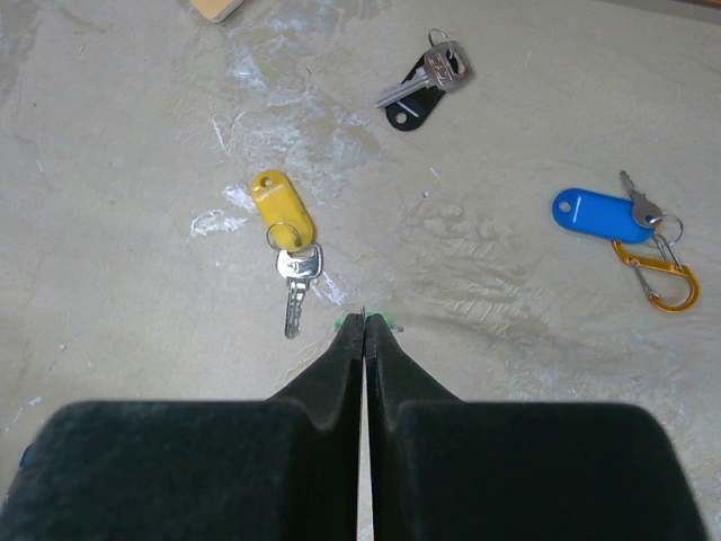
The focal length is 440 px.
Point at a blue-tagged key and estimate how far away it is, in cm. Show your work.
Location: (581, 211)
Endpoints: (554, 205), (638, 224)
Size in the image = sqrt((638 - 554)^2 + (224 - 205)^2) = 86 px
Actual size: about 4.1 cm
Distance = focal length * actual size / size in the image = 440 * 4.1 / 86 = 21.0 cm
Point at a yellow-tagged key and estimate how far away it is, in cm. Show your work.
Location: (282, 209)
Endpoints: (267, 170), (297, 250)
Size in the image = sqrt((297 - 267)^2 + (250 - 170)^2) = 85 px
Actual size: about 4.8 cm
Distance = focal length * actual size / size in the image = 440 * 4.8 / 85 = 24.8 cm
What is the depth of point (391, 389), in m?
0.084
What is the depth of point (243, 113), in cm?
24.9
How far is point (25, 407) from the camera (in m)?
0.261
